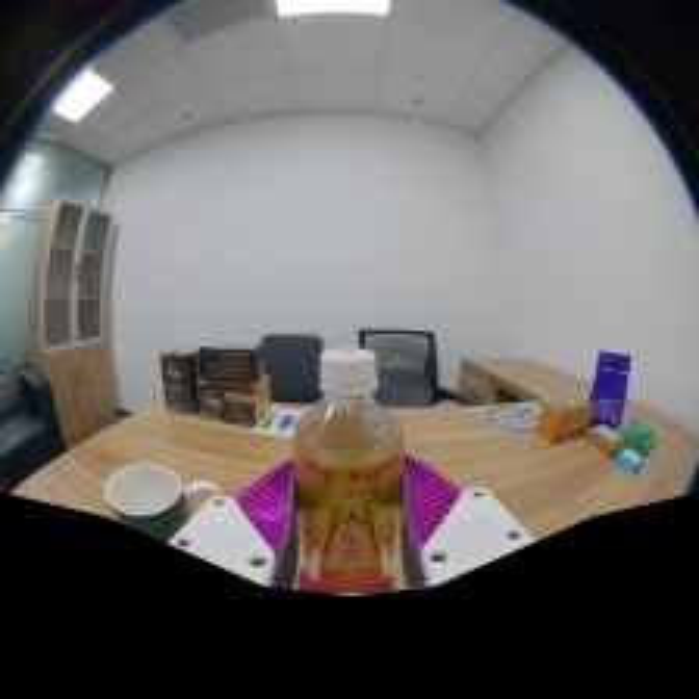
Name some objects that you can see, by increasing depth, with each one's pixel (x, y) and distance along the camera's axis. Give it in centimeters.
purple basket: [266, 503]; 9.2 cm
purple basket: [429, 494]; 9.6 cm
orange box: [566, 419]; 41.5 cm
black box: [238, 363]; 53.0 cm
black box: [219, 400]; 53.4 cm
black box: [179, 366]; 53.4 cm
wooden cabinet: [488, 388]; 111.2 cm
black office chair: [407, 360]; 131.3 cm
black office chair: [288, 360]; 147.4 cm

